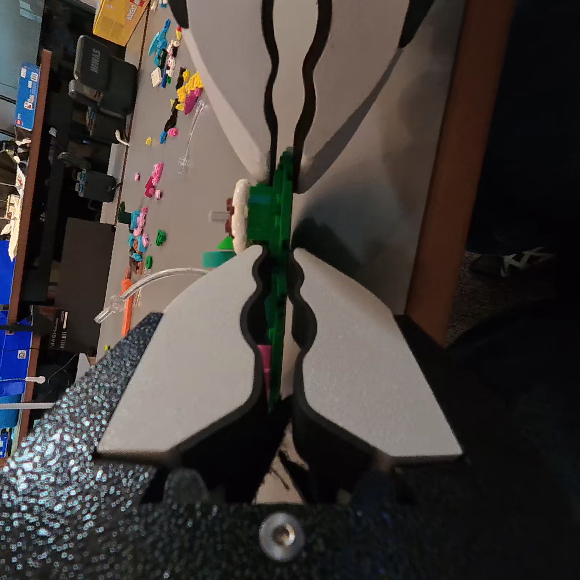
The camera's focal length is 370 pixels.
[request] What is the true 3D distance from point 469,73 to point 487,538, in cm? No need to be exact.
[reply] about 15 centimeters
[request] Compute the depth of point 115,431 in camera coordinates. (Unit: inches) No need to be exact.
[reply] about 3 inches
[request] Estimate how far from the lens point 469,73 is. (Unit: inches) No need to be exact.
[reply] about 5 inches
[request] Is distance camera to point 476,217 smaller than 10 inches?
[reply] nope
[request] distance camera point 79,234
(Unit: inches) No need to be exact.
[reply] about 27 inches
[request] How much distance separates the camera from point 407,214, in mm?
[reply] about 145 millimeters
